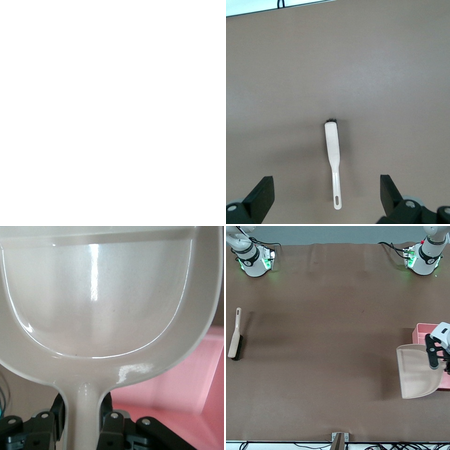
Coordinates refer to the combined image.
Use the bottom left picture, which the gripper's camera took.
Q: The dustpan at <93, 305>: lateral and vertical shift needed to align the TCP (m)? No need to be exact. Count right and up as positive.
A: [0.01, 0.10]
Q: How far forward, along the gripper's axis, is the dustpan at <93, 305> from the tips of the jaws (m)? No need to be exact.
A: 0.03
